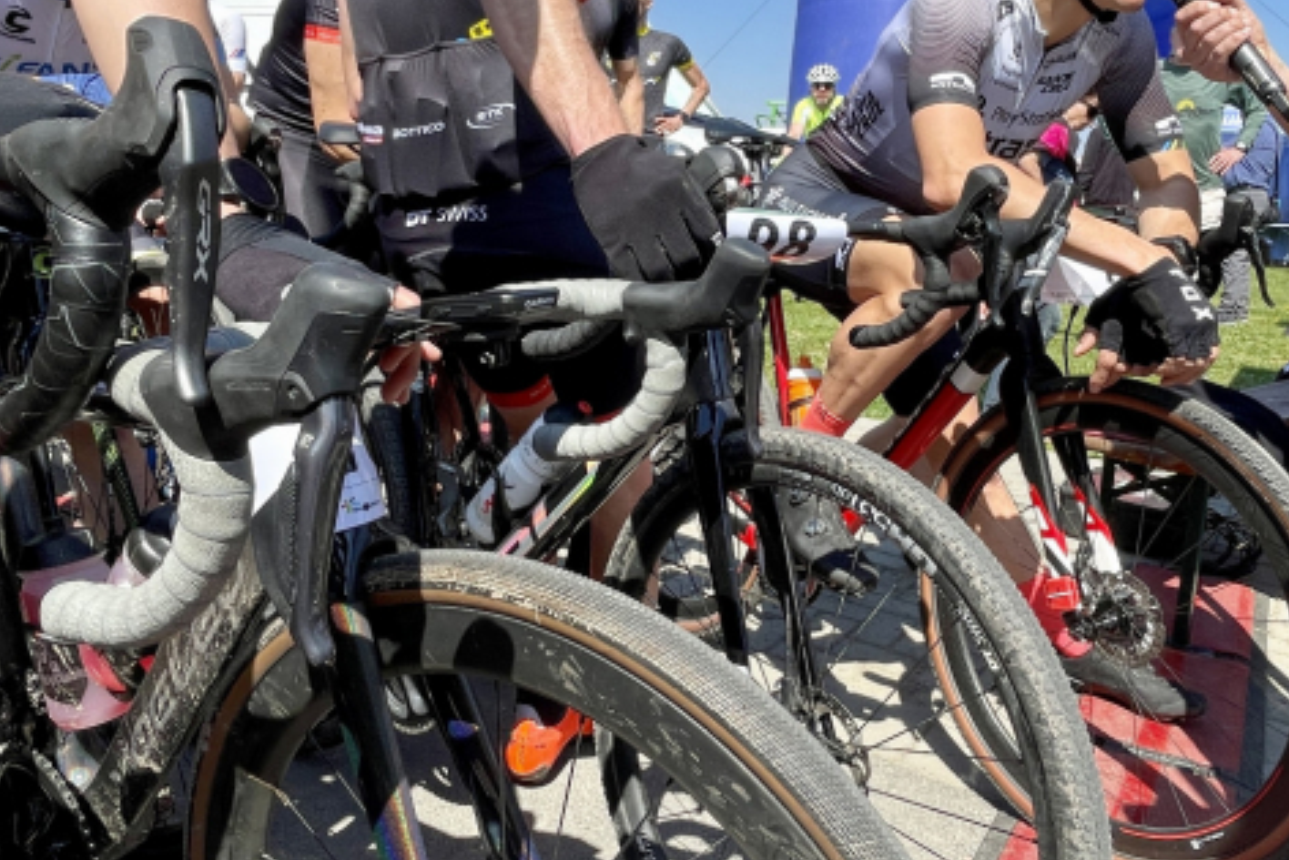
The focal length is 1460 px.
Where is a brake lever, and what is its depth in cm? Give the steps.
Location: (192, 241)
Opposite edges: (195, 83), (208, 440)
Apparent size = √((208 - 195)² + (440 - 83)²) = 357 px
Real size ≈ 16.4 cm
Depth = focal length · real size / apparent size = 1460 · 16.4 / 357 = 67.1 cm
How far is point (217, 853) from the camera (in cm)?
97.8
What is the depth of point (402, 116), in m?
1.51
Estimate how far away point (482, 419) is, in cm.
167.8
